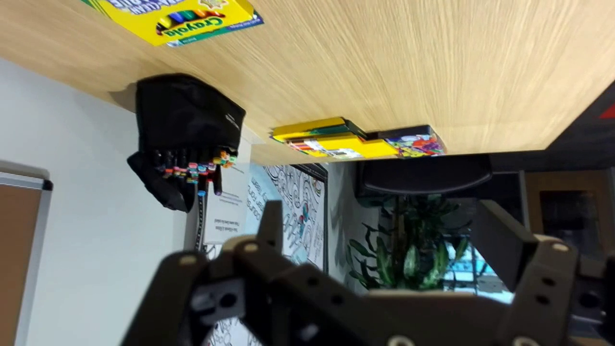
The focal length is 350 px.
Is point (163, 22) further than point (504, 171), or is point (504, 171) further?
point (504, 171)

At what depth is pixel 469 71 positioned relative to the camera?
1.849ft

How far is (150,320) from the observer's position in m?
0.084

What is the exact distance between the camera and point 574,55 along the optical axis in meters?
0.511

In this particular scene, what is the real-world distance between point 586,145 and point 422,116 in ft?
12.195

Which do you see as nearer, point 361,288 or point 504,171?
point 361,288

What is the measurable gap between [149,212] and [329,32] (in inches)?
24.59

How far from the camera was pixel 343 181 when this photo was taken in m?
2.431

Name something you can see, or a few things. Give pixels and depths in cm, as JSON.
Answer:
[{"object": "black pen holder", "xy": [187, 115], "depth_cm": 59.5}]

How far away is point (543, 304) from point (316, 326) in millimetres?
54

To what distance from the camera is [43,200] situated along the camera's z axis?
2.069ft

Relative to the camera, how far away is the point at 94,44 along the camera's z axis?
507 millimetres

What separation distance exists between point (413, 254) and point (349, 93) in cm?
155.5

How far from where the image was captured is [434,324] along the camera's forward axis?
3.35 inches

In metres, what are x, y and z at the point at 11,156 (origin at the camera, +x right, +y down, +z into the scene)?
(-0.495, -0.029, 0.585)

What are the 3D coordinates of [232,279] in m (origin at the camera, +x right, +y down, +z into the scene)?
(-0.025, 0.033, 0.111)

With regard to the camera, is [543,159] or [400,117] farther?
[543,159]

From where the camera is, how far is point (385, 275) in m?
2.063
